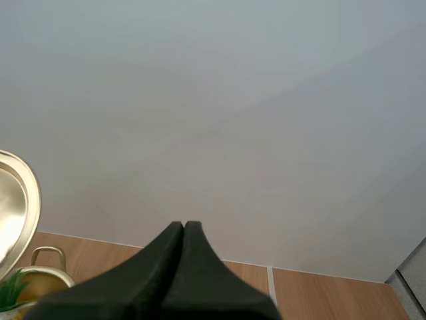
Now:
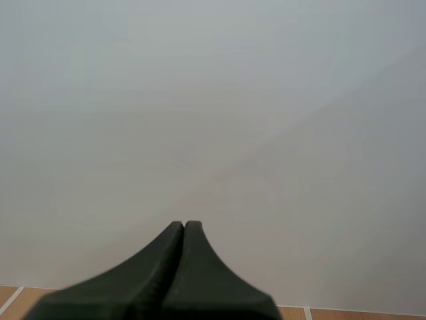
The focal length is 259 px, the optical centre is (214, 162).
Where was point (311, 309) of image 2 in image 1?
[274, 269]
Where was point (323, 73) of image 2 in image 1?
[325, 38]
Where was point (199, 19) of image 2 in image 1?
out of view
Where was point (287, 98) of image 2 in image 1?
[285, 59]
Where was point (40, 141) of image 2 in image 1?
[15, 70]
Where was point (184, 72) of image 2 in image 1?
[182, 14]
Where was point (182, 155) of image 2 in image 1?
[169, 106]
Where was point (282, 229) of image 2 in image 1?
[259, 192]
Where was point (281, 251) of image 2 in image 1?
[255, 213]
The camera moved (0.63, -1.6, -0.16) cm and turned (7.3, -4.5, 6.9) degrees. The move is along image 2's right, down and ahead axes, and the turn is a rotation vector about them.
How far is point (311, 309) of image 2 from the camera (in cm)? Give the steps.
In image 1: (274, 269)
Lens distortion: small
With the camera's turn undone = (274, 269) rotated by (-7.3, 4.5, -6.9) degrees = (316, 303)
Shift in y = 303 - 309 = -6 px, too small to triangulate
Estimated depth ~ 51.0 cm
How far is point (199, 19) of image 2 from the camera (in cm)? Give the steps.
In image 1: out of view, so can't triangulate
Estimated depth ~ 29.1 cm
